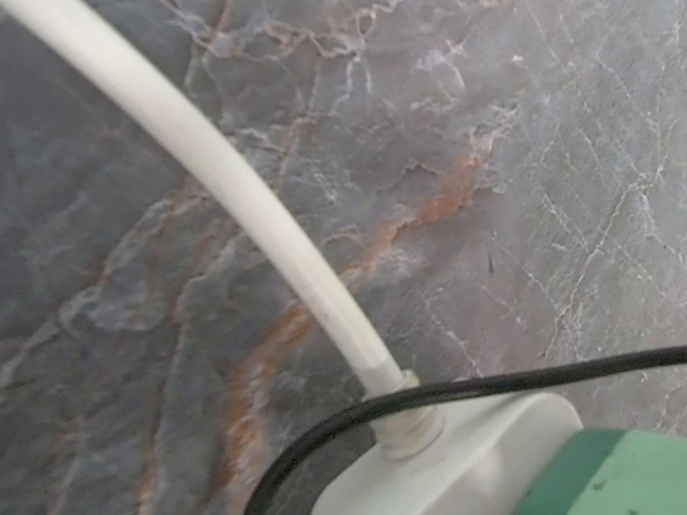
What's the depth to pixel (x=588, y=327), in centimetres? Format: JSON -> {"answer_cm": 14.2}
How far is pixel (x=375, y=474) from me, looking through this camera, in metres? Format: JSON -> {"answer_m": 0.104}
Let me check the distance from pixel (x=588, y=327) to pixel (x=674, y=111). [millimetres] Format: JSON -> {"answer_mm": 80}
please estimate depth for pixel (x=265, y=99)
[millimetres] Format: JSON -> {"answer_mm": 116}
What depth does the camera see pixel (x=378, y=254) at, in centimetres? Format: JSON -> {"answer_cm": 12.1}
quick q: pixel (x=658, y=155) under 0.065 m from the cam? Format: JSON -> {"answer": false}
